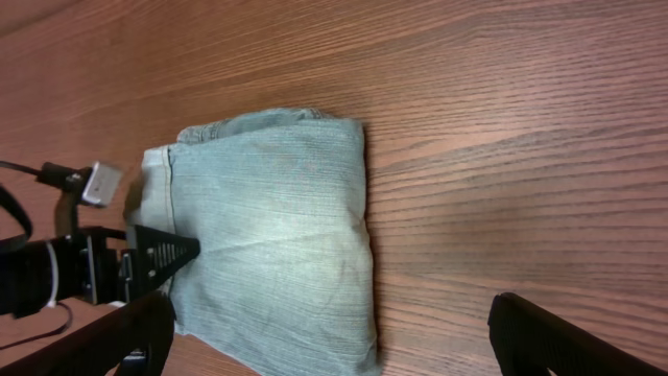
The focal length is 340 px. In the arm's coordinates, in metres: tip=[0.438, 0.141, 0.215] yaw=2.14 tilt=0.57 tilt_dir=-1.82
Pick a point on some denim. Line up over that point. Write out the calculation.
Denim: at (256, 182)
Going straight down, the gripper lands at: (433, 221)
Error right in the image: about -0.172 m
Error up in the image: about 0.034 m
Image right, in the arm's axes = (cos(yaw), sin(yaw)) = (cos(2.14), sin(2.14)) = (-0.539, 0.842)
Image up, in the arm's axes = (-sin(yaw), cos(yaw)) = (-0.842, -0.539)
Move = error right * image right + error up * image up = -0.172 * (-0.539, 0.842) + 0.034 * (-0.842, -0.539) = (0.064, -0.163) m
Target = tip + move = (0.438, 0.141) + (0.064, -0.163) = (0.502, -0.022) m
Distance to move = sqrt(0.064^2 + (-0.163)^2) = 0.175 m
Already lined up (within 0.02 m)? 0.175 >= 0.02, so no
